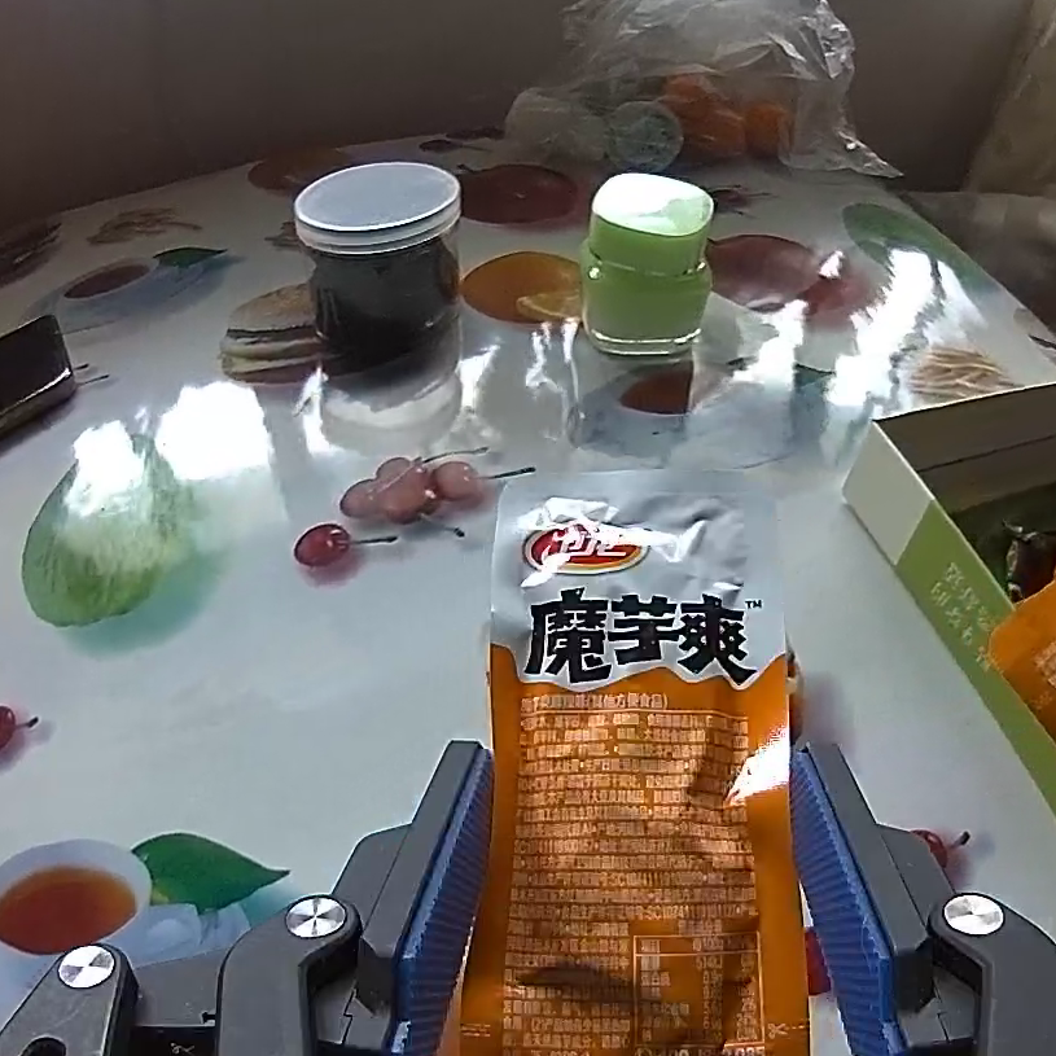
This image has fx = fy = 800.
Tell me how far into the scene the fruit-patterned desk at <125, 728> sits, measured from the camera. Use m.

Somewhere near 0.198 m.

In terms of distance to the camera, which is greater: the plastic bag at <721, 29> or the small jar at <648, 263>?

The plastic bag, by depth.

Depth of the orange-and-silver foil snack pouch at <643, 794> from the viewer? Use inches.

That's 4.8 in.

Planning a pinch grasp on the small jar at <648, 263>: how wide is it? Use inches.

Close to 2.0 in.

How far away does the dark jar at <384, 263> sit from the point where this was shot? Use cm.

That's 29.0 cm.

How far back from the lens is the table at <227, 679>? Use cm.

I'd estimate 21.4 cm.

